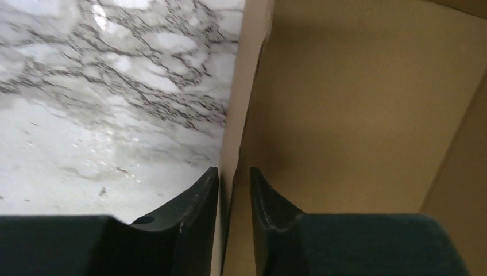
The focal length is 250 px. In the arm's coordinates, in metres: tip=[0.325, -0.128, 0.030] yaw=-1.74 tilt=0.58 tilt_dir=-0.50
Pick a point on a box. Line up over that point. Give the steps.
Box: at (360, 71)
Where the gripper would land: (233, 172)
Gap right in the image ≈ 0.084 m
Gap up in the image ≈ 0.058 m
Image right, in the arm's axes = (cos(yaw), sin(yaw)) = (cos(-1.74), sin(-1.74)) = (-0.168, -0.986)
Image up, in the arm's axes = (-sin(yaw), cos(yaw)) = (0.986, -0.168)
Move = gap right × image right + gap up × image up = 0.084 × (-0.168, -0.986) + 0.058 × (0.986, -0.168) = (0.043, -0.093) m
Target = tip + move = (0.325, -0.128) + (0.043, -0.093) = (0.368, -0.221) m
Length of the move = √(0.043² + (-0.093)²) = 0.102 m
Lined up to begin with (within 0.02 m)? 0.102 ≥ 0.02, so no
